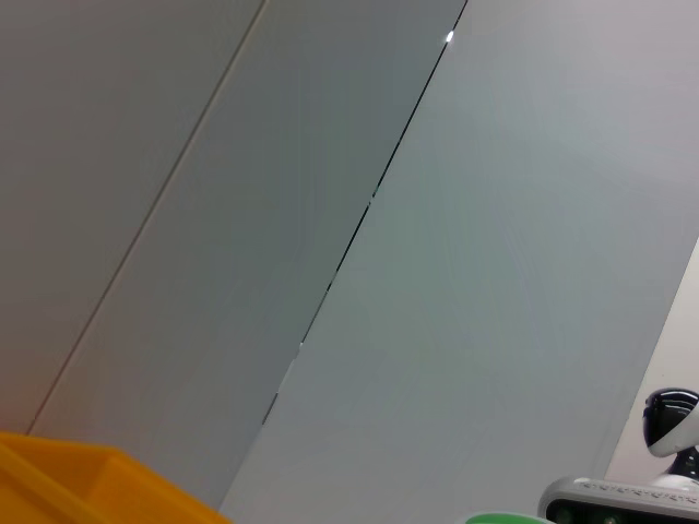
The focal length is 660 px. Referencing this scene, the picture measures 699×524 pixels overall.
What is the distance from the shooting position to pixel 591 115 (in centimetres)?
87.2

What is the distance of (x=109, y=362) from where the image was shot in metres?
0.55

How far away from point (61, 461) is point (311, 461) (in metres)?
0.40

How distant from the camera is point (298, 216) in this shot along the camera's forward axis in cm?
74.6

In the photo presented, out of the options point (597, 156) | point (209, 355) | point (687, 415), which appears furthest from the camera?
point (687, 415)

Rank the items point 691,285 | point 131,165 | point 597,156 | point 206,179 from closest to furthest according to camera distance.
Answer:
point 131,165, point 206,179, point 597,156, point 691,285

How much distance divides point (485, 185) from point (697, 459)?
1433 mm

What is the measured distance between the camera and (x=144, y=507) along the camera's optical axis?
1.681ft

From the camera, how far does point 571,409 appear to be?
0.78 metres

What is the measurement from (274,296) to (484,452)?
30.9 cm

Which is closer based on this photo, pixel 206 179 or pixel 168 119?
pixel 168 119

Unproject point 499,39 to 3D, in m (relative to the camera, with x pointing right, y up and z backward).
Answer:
(0.222, 0.317, -0.944)

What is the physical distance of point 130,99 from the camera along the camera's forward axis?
0.47m

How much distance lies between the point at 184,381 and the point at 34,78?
13.61 inches

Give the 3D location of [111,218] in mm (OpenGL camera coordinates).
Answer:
(-169, 34, -492)

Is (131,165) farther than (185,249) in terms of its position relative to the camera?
No

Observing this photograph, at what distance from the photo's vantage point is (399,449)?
814mm

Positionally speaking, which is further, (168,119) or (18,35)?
(168,119)

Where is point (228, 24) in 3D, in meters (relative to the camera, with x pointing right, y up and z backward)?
(-0.090, 0.191, -0.532)

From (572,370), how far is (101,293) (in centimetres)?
54.6

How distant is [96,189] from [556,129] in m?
0.62

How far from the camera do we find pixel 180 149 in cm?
53.2

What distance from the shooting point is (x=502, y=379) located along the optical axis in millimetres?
807
